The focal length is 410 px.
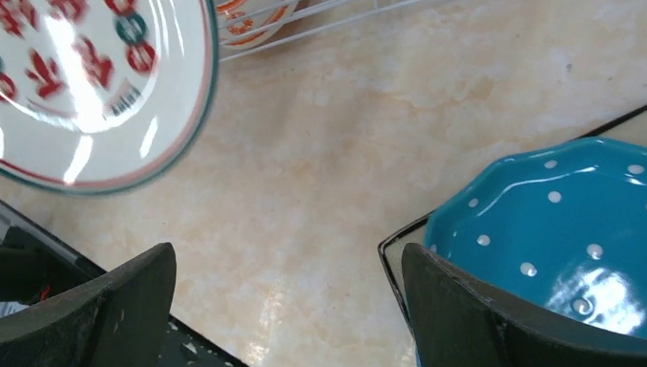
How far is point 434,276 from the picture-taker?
0.116 m

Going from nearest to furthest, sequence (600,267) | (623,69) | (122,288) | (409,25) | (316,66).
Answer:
(122,288)
(600,267)
(623,69)
(409,25)
(316,66)

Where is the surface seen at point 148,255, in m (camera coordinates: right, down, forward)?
(-0.053, 0.022, 0.122)

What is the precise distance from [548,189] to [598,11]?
14.1cm

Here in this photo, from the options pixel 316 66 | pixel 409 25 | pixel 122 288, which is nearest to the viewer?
pixel 122 288

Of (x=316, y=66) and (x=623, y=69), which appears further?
(x=316, y=66)

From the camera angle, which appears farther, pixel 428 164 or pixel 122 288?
pixel 428 164

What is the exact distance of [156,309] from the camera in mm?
122

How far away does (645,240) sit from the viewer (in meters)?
0.238

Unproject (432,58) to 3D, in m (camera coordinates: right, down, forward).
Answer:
(0.088, -0.101, 0.343)

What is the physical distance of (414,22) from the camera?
35.7cm

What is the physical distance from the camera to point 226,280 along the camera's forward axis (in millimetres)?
379

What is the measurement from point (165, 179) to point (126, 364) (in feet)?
1.207

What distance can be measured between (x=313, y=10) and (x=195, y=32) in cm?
20.6

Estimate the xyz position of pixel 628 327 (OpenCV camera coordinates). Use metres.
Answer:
(0.168, 0.079, 0.233)

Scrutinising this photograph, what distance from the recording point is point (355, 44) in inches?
14.84

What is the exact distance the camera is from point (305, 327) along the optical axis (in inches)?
13.24

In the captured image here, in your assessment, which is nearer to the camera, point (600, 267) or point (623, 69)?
point (600, 267)

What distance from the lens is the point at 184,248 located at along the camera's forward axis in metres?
0.410

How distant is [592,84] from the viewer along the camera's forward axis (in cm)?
29.1

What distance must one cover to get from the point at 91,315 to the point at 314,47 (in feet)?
1.158

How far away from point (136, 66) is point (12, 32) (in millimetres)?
73

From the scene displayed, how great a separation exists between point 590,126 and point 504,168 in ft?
0.254
